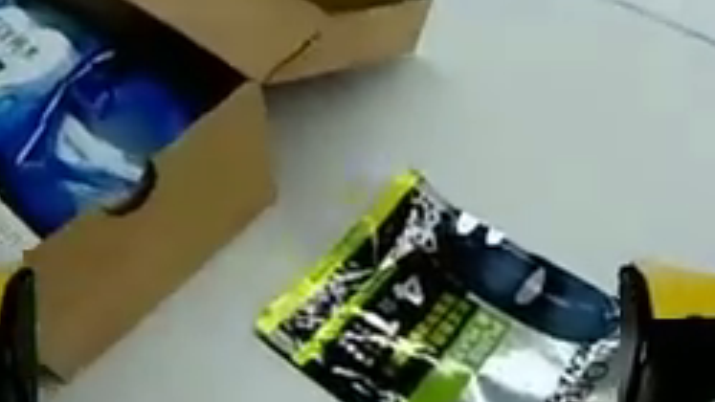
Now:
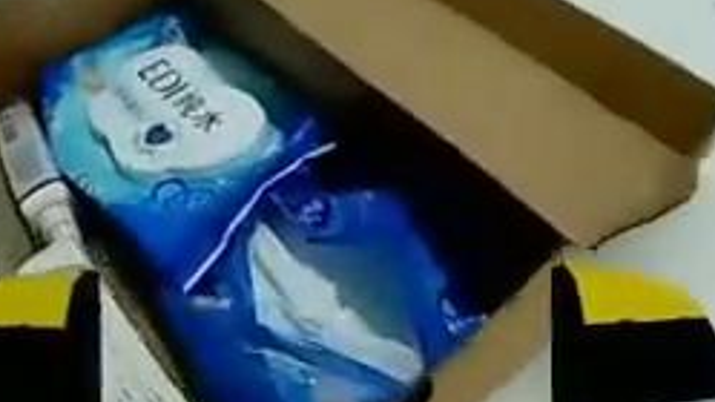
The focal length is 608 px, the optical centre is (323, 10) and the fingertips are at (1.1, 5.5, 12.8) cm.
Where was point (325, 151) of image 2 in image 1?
[107, 57]
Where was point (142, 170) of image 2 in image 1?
out of view
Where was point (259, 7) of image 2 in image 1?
out of view
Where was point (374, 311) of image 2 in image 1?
[138, 148]
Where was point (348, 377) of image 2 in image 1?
[119, 188]
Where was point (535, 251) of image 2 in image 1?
[226, 87]
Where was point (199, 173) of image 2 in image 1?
[25, 87]
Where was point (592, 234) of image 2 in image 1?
[266, 74]
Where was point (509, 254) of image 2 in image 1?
[216, 95]
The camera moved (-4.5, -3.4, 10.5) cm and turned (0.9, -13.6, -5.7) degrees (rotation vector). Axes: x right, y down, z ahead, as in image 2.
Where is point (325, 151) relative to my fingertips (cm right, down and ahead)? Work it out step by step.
Same point in image 1: (107, 57)
Lens distortion: small
Corrected for the turn = (107, 57) rotated by (-0.9, 13.6, 5.7) degrees = (255, 50)
Parallax in y = 50 - 151 = -101 px
Pixels from centre = 50 - 10 = 40 px
Depth = (focal length * move down - pixels from centre * move ahead) / parallax = (608 * (-3.4) - 40 * 10.5) / (-101) = (-2067.2 - 420) / (-101) = -2487.2 / (-101) = 24.6 cm
Right of the camera = (x - centre x) * depth / focal length = (325 - 323) * 24.6 / 608 = 0.1 cm
Down from the camera = (y - centre y) * depth / focal length = (151 - 10) * 24.6 / 608 = 5.7 cm
Offset = (right, down, depth) - fingertips = (0.1, 5.7, 24.6) - (1.1, 5.5, 12.8) = (-1.0, 0.2, 11.8) cm
Between the fingers? no
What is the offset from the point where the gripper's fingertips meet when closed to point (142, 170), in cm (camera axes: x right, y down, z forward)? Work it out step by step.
Same point in image 1: out of view, so can't triangulate
Depth ~ 26.3 cm
Right of the camera ~ -8.3 cm
Down from the camera ~ 7.3 cm
Offset = (right, down, depth) - fingertips = (-8.3, 7.3, 26.3) - (1.1, 5.5, 12.8) = (-9.4, 1.8, 13.5) cm
Between the fingers? no
